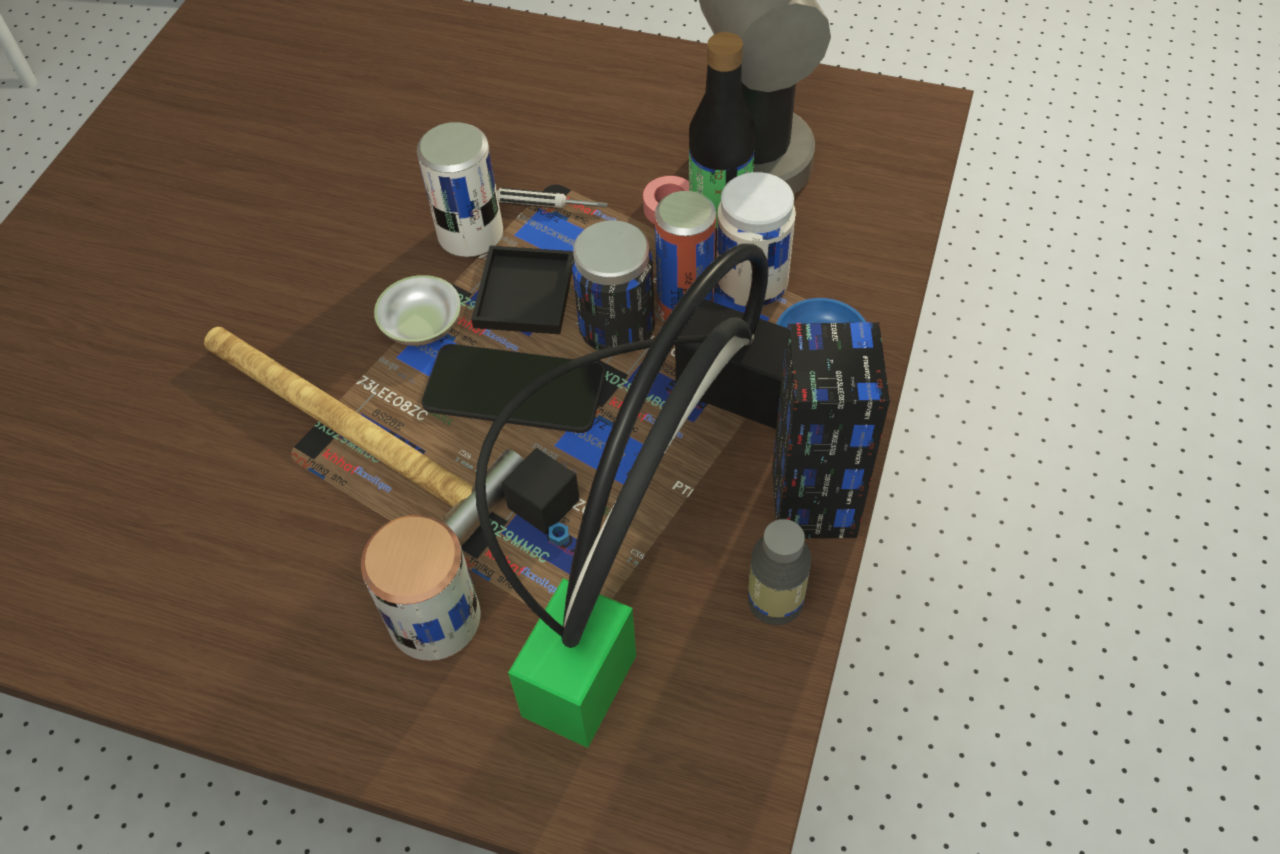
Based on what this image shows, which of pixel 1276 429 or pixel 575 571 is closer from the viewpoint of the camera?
pixel 575 571

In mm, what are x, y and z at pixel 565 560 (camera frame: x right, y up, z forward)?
(-62, -111, 1005)

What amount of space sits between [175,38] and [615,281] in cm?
71.8

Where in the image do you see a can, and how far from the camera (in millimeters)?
(460, 188), 1119 millimeters

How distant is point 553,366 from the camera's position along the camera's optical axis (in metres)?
1.110

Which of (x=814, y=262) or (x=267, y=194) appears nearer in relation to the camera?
(x=814, y=262)

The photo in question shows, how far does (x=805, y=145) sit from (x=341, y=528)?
0.596 metres

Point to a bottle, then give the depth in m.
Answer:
(779, 573), 0.902 m

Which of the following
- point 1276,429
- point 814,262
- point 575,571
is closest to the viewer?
point 575,571

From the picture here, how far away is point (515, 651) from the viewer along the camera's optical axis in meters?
0.961

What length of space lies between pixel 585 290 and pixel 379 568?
0.317 meters

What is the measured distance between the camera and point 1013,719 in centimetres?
158.5

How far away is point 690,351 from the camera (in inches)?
40.84

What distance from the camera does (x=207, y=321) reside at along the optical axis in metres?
1.164

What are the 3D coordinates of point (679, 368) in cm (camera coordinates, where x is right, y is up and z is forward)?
(3.5, 5.2, 106.5)

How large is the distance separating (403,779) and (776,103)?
69.6cm

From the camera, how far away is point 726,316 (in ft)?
3.442

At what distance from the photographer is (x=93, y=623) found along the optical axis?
987 millimetres

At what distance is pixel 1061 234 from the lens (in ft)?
6.765
